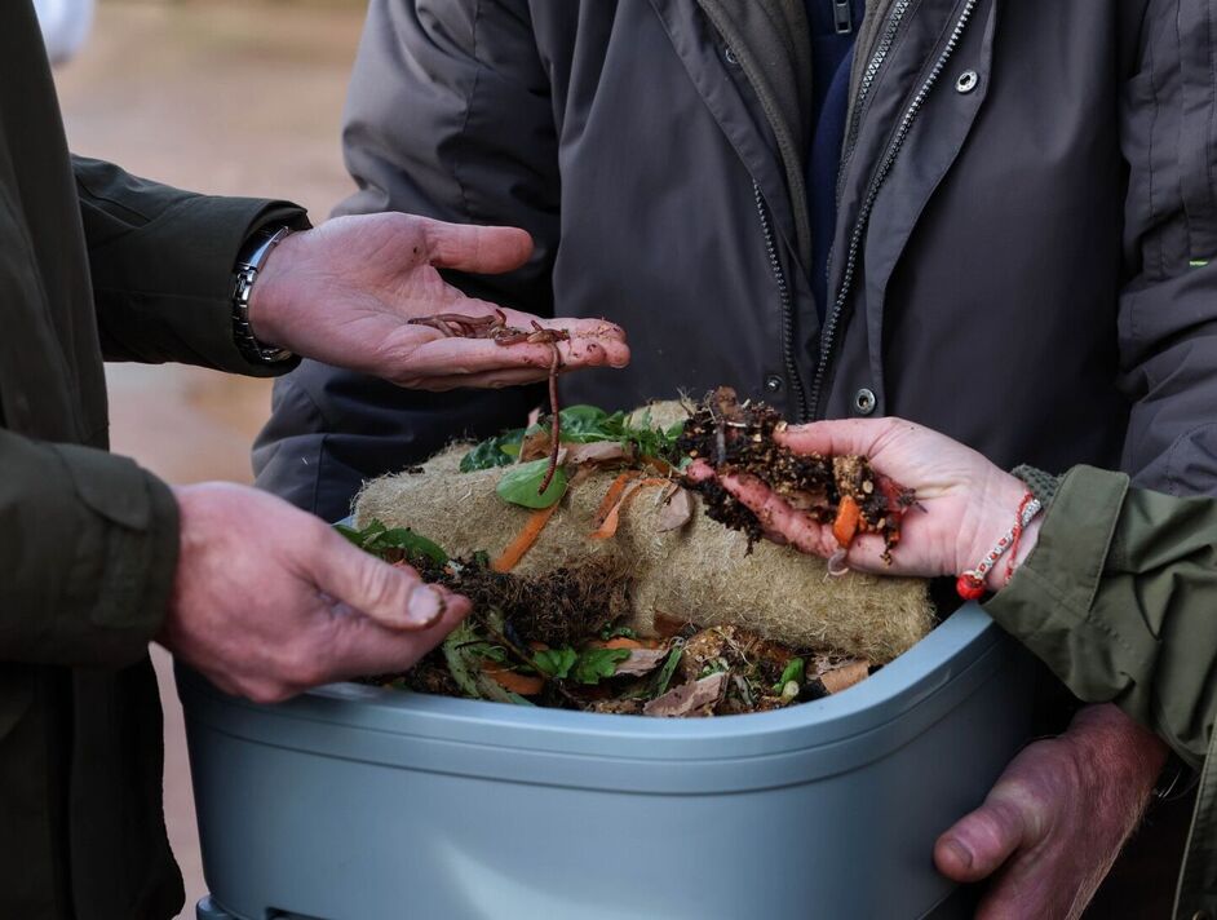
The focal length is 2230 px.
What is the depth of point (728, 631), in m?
1.16
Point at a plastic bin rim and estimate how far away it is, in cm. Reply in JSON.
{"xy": [644, 734], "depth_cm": 100.4}
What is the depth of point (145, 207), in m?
1.26
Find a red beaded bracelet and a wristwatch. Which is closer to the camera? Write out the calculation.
Red beaded bracelet: at (1004, 545), depth ≈ 112.7 cm
Wristwatch: at (246, 292), depth ≈ 126.2 cm
Depths: 112.7 < 126.2
Closer: red beaded bracelet
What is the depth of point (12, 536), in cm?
95.6
